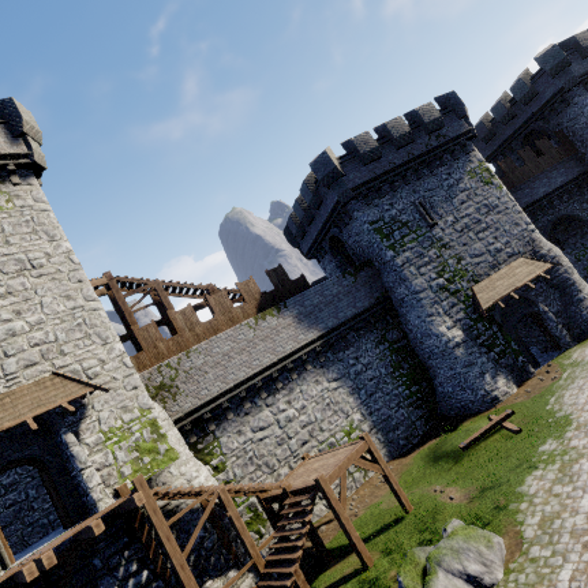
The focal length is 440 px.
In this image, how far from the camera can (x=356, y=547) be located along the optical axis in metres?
14.8

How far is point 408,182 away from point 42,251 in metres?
20.5

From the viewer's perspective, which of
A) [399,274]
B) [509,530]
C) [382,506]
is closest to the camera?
[509,530]

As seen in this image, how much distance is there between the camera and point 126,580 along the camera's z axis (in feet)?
45.2

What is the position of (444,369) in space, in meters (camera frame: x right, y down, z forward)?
(8.28, 4.15, 24.73)

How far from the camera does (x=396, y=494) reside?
55.6 feet

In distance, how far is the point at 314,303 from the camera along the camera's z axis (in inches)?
967

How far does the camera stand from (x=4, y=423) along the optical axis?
13.2 metres

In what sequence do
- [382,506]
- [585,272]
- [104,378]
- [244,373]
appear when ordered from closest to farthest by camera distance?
1. [104,378]
2. [382,506]
3. [244,373]
4. [585,272]

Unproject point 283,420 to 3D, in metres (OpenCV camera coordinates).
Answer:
(-0.58, 6.29, 21.78)

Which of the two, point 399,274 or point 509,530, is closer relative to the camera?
point 509,530

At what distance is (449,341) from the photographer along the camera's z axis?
24690mm

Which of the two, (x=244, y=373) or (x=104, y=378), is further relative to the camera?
(x=244, y=373)

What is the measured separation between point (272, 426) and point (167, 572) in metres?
8.21

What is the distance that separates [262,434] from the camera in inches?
831

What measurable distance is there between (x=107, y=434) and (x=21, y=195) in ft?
34.6

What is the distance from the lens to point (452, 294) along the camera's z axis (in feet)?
84.6

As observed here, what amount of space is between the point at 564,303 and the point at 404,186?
38.7 feet

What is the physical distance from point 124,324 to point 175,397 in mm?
5630

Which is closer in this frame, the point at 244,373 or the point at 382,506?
the point at 382,506

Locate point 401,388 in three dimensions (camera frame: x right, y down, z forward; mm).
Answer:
(6105, 5357, 25334)

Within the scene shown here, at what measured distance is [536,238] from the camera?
27813mm

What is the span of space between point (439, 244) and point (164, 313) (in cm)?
1659
